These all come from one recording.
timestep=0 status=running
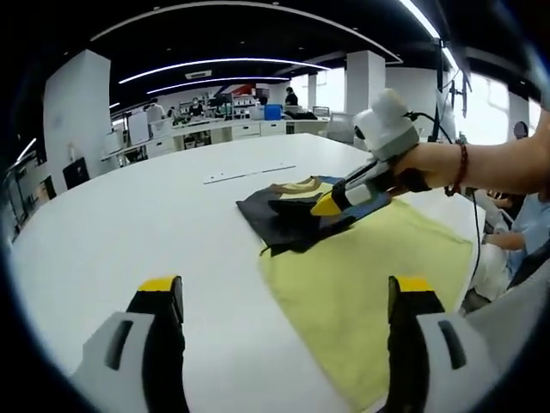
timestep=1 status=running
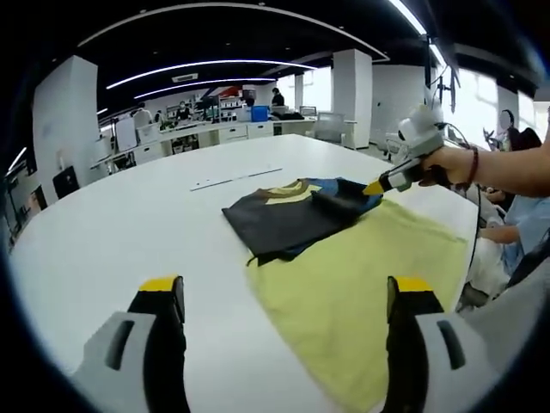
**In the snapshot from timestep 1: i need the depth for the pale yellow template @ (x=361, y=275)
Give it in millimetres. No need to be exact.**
roughly 214 mm

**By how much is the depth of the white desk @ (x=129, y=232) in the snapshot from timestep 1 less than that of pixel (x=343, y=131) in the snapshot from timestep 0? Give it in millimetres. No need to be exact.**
2371 mm

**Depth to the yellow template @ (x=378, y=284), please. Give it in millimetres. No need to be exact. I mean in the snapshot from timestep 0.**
roughly 195 mm

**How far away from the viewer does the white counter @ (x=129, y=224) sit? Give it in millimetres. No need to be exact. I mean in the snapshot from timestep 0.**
roughly 302 mm

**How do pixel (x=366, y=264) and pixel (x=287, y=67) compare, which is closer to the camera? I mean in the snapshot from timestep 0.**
pixel (x=366, y=264)

